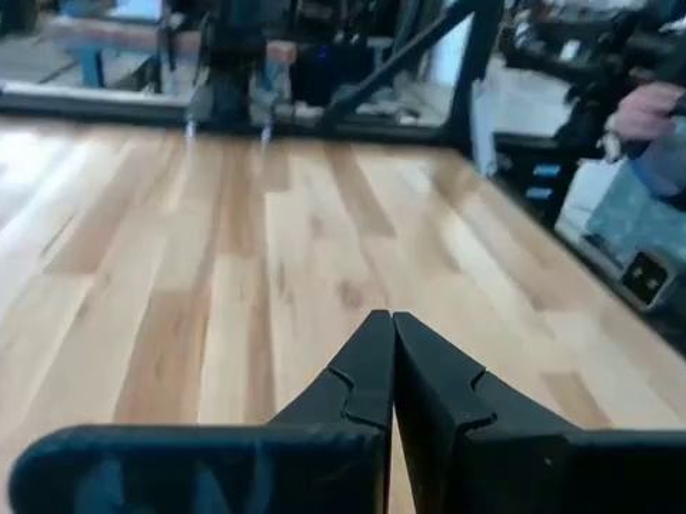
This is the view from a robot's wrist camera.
Where along the depth axis is pixel column 556, row 150, counting from the camera?
approx. 81.2 cm
From where this photo was taken, how far away is pixel column 459, row 183?
approx. 64.4 cm
How far away from the viewer does pixel column 332, row 311 sit?
approx. 36.1 cm
depth of pixel column 600, row 287
approx. 43.8 cm
Pixel column 466, row 154 — depth?
approx. 76.9 cm
